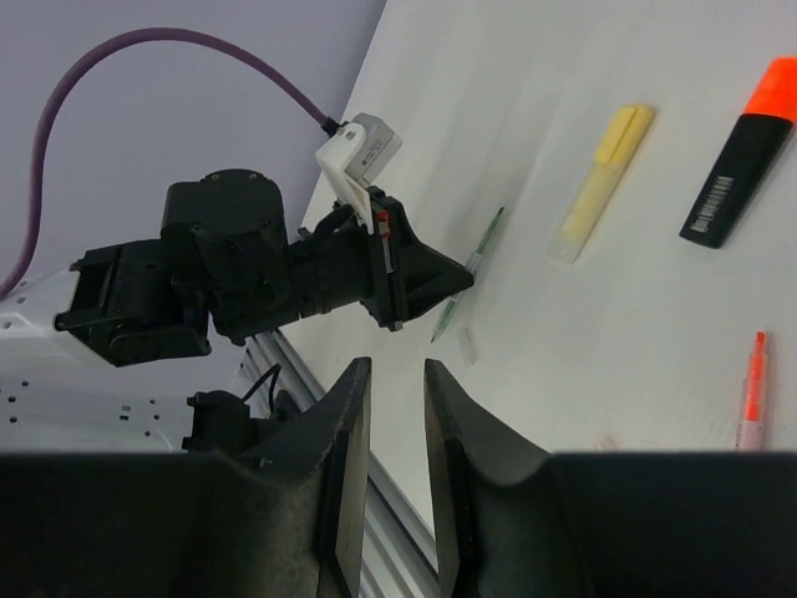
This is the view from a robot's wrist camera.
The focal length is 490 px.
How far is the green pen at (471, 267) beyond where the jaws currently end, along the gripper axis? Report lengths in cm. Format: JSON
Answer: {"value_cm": 22.8}
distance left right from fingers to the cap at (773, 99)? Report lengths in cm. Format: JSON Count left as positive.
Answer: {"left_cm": -20.1}
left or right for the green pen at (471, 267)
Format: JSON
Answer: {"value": "right"}
